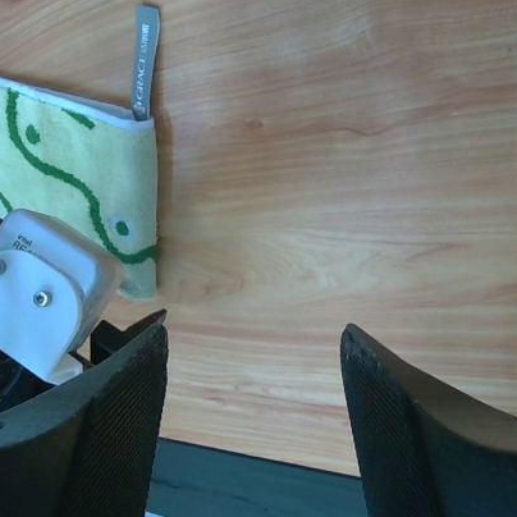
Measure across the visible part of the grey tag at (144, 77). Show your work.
Actual size ≈ 5.8 cm
Opposite edges: (142, 121), (148, 6)
Size in the image = √((148 − 142)² + (121 − 6)²) = 115 px
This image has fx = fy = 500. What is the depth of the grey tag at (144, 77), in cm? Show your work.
Depth = focal length × actual size / size in the image = 500 × 5.8 / 115 = 25.2 cm
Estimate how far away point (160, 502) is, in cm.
50.2
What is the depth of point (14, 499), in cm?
5.7
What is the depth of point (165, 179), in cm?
29.8
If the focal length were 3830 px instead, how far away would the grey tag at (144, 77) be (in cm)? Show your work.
Depth = focal length × actual size / size in the image = 3830 × 5.8 / 115 = 193.2 cm
